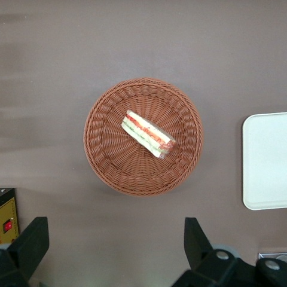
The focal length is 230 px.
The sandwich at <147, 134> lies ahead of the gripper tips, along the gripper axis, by 372 mm.
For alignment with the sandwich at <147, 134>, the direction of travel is right.
